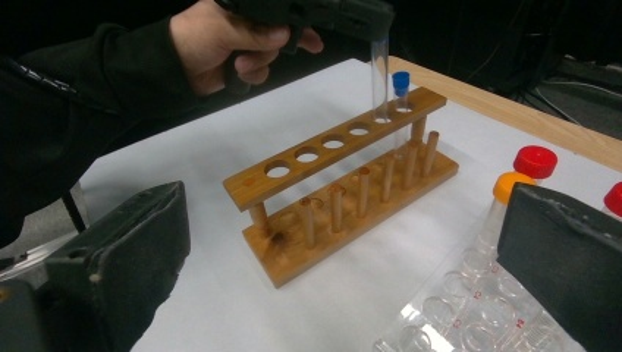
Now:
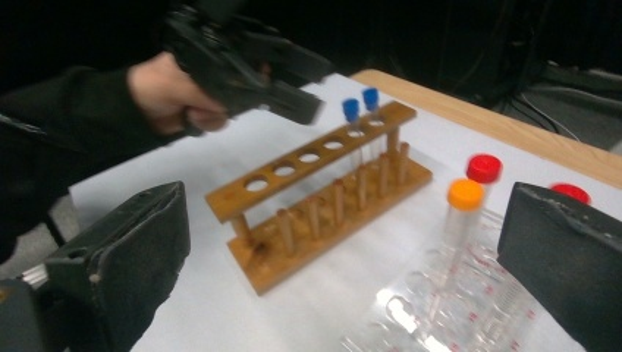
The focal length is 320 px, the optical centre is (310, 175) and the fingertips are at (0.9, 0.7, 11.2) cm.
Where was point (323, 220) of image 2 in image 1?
[345, 211]
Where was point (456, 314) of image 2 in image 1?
[498, 318]
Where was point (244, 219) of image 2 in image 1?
[263, 206]
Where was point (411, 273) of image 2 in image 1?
[446, 272]
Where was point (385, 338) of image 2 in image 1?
[416, 340]
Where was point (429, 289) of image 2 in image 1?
[465, 290]
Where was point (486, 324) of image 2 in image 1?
[529, 330]
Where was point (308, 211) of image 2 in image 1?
[332, 201]
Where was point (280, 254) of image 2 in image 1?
[300, 245]
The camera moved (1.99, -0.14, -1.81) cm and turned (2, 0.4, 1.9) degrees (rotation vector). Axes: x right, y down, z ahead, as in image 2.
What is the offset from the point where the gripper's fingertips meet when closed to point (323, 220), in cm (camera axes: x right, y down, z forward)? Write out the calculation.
Same point in image 1: (345, 211)
Lens distortion: small
Without the rotation = (345, 211) rotated by (-2, -0.4, -1.9) degrees = (344, 221)
Disparity in x = 344 - 323 = 21 px
Pixels from centre = 344 - 310 = 34 px
Depth = (focal length * move right - pixels from centre * move ahead) / disparity = (320 * 1.99 - 34 * (-1.81)) / 21 = (636.8 - (-61.54)) / 21 = 698.34 / 21 = 33.3 cm
Right of the camera = (x - centre x) * depth / focal length = (323 - 310) * 33.3 / 320 = 1.4 cm
Down from the camera = (y - centre y) * depth / focal length = (220 - 175) * 33.3 / 320 = 4.7 cm
From the fingertips = (right, down, depth) - fingertips = (1.4, 4.7, 33.3) - (0.9, 0.7, 11.2) = (0.5, 4.0, 22.1) cm
If I closed now, would that point be between the fingertips? no
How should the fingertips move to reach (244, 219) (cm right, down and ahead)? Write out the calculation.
Same point in image 1: (263, 206)
Lens distortion: small
Without the rotation = (263, 206) rotated by (-2, -0.4, -1.9) degrees = (262, 219)
Disparity in x = 262 - 244 = 18 px
Pixels from centre = 262 - 310 = -48 px
Depth = (focal length * move right - pixels from centre * move ahead) / disparity = (320 * 1.99 - (-48) * (-1.81)) / 18 = (636.8 - 86.88) / 18 = 549.92 / 18 = 30.6 cm
Right of the camera = (x - centre x) * depth / focal length = (244 - 310) * 30.6 / 320 = -6.3 cm
Down from the camera = (y - centre y) * depth / focal length = (219 - 175) * 30.6 / 320 = 4.2 cm
From the fingertips = (right, down, depth) - fingertips = (-6.3, 4.2, 30.6) - (0.9, 0.7, 11.2) = (-7.2, 3.5, 19.4) cm
If I closed now, would that point be between the fingertips? no
